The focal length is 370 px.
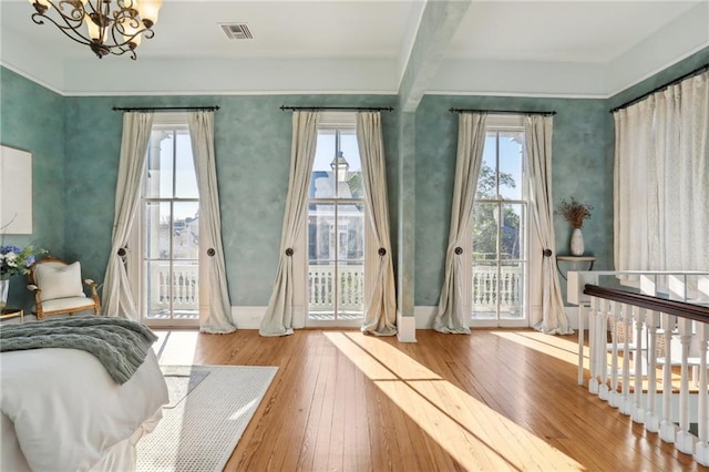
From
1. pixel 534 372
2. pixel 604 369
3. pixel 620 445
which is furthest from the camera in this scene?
pixel 534 372

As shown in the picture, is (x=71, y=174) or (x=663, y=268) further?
(x=71, y=174)

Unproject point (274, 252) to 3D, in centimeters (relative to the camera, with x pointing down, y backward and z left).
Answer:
(21, -484, 106)

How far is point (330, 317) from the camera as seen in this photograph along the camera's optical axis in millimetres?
4898

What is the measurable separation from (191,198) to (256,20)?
2.33 meters

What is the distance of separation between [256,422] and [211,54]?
14.4 feet

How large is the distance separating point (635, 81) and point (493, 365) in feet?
12.4

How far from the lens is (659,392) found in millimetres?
2869

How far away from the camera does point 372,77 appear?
15.6ft

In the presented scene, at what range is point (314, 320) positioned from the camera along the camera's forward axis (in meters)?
4.88

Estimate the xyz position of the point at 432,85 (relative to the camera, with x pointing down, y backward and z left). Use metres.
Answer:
(-1.95, -4.79, -1.02)

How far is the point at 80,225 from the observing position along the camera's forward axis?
487cm

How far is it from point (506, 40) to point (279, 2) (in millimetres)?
2619

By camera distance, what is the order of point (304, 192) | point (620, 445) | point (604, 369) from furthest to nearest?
point (304, 192)
point (604, 369)
point (620, 445)

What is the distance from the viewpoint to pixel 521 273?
4953mm

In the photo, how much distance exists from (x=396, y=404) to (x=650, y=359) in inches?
67.6

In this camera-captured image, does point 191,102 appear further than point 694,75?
Yes

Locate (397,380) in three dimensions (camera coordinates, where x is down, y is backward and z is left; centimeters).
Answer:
(124, -315, -37)

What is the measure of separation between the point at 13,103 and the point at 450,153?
520 cm

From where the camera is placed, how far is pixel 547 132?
15.8ft

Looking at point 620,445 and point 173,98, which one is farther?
point 173,98

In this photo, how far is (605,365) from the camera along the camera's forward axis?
2828 mm

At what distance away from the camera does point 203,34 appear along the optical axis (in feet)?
13.9
